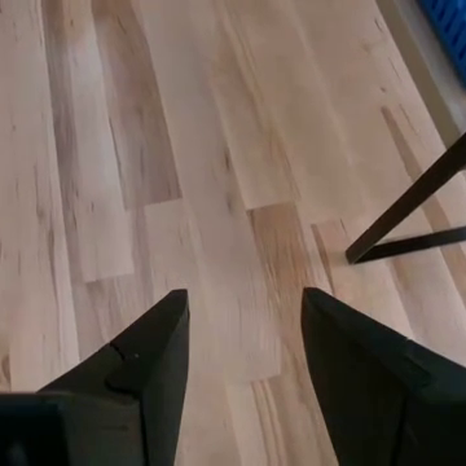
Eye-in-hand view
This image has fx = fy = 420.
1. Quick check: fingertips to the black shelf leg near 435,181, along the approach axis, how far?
About 91 millimeters along the axis.
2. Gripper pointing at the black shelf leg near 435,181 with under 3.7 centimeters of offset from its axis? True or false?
false
